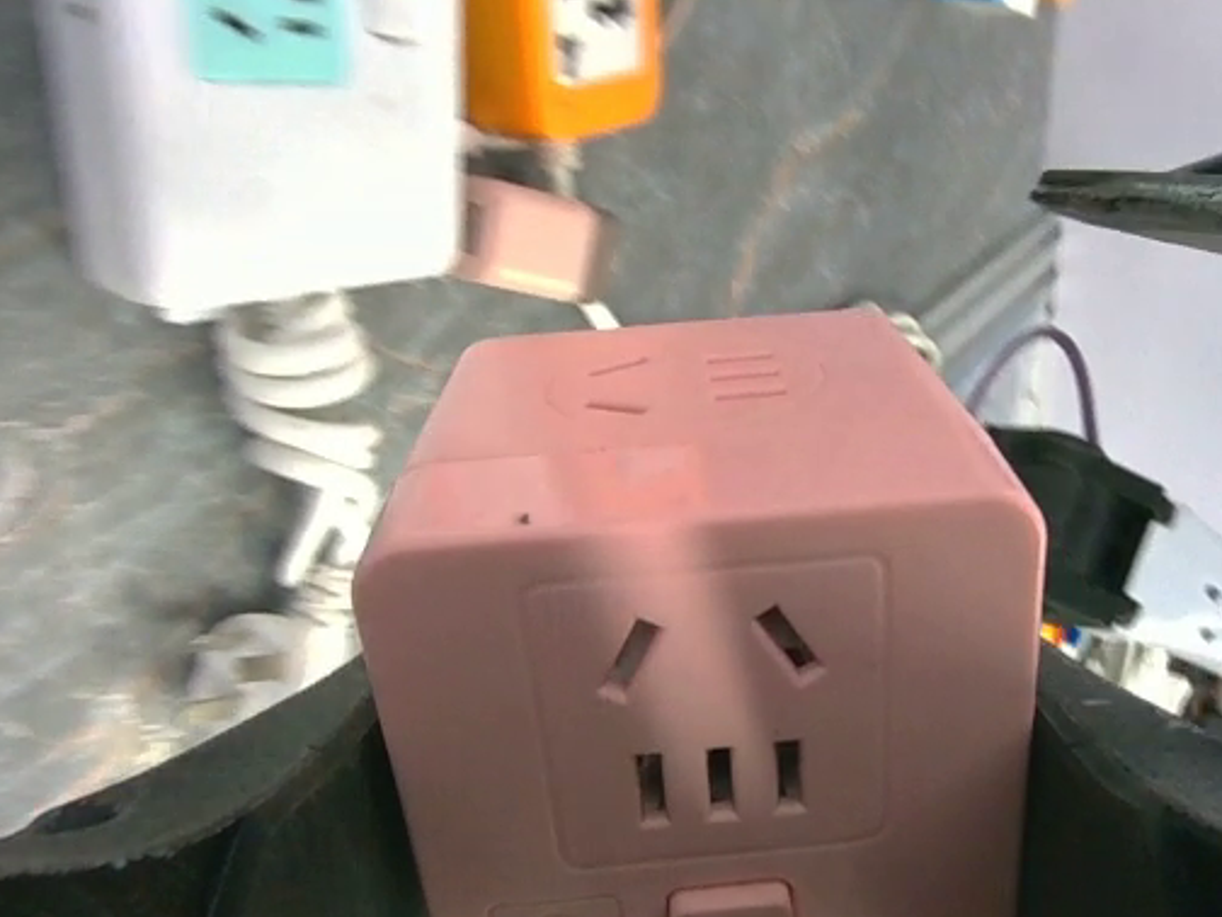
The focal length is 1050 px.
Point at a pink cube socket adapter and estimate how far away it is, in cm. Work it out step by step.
Pixel: (701, 571)
Endpoints: (376, 700), (1035, 639)
Span in pixels = √((1035 - 376)² + (700 - 639)²) = 662 px
Actual span ≈ 5.8 cm
Depth = focal length · actual span / span in pixels = 1050 · 5.8 / 662 = 9.2 cm
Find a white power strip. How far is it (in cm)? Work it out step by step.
Pixel: (253, 18)
Endpoints: (51, 107), (458, 103)
Span in pixels = √((458 - 51)² + (107 - 103)²) = 407 px
Actual span ≈ 8.2 cm
Depth = focal length · actual span / span in pixels = 1050 · 8.2 / 407 = 21.2 cm
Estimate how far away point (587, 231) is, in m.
0.28
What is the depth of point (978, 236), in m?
0.62
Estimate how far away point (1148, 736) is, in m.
0.09
